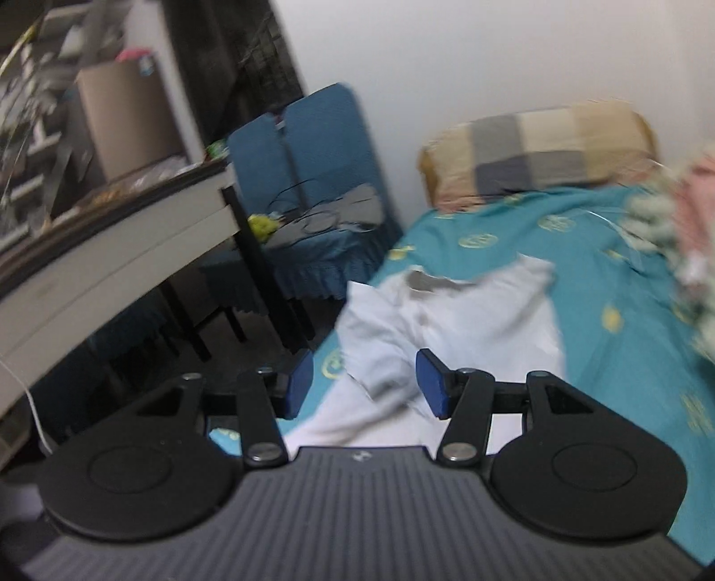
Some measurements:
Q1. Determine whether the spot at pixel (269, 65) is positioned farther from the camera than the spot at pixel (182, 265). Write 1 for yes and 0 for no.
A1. 1

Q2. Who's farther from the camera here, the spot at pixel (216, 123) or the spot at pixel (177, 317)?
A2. The spot at pixel (216, 123).

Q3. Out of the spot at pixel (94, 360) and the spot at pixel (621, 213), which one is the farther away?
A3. The spot at pixel (94, 360).

